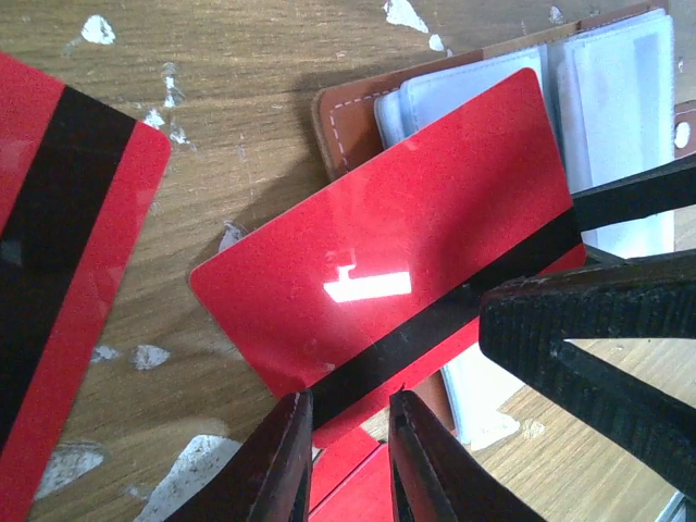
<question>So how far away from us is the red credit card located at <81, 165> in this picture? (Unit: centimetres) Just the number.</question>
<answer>6.9</answer>
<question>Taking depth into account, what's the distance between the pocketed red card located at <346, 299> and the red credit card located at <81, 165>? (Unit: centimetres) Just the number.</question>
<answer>5.4</answer>
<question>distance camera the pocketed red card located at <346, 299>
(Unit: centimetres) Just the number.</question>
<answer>9.2</answer>
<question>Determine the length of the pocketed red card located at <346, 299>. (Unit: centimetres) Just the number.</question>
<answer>8.5</answer>
